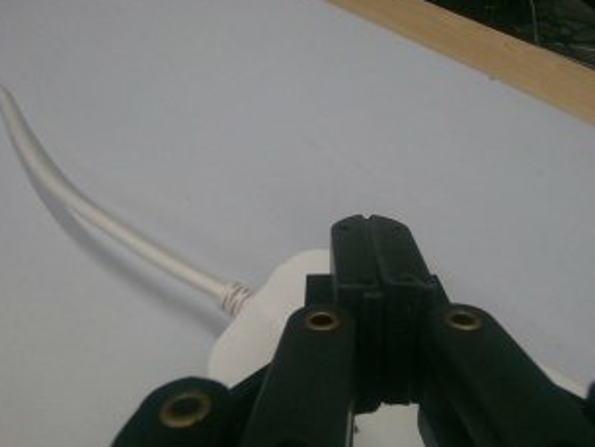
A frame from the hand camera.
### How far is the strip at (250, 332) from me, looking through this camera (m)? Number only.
0.146

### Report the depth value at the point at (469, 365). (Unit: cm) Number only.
5.9

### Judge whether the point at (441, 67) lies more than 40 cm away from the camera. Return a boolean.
False

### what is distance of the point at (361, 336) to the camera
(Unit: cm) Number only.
7.5

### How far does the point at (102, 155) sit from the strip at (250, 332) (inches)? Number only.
6.6

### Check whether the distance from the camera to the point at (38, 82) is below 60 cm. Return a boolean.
True

